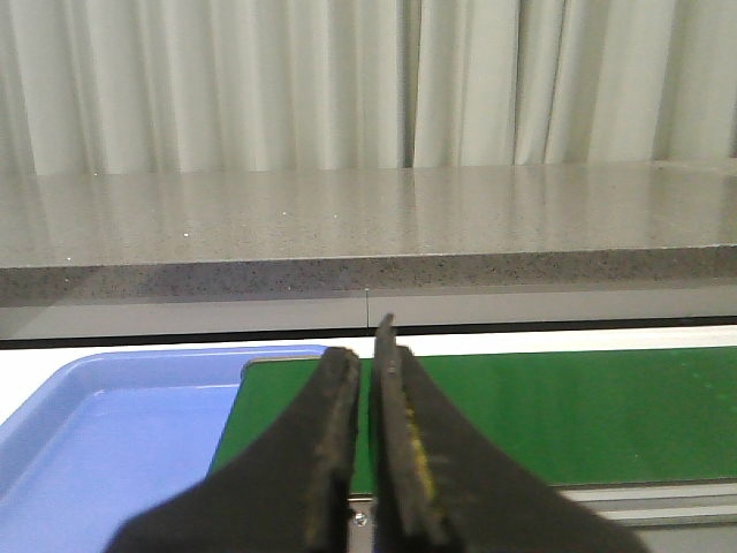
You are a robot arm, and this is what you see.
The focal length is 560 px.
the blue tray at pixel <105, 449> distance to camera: 44.7 cm
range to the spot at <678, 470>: 31.0 cm
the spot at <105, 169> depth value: 115.4 cm
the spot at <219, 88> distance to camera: 112.6 cm
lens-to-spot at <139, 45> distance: 108.9 cm
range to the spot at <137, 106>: 112.8 cm
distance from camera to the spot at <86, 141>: 113.9 cm
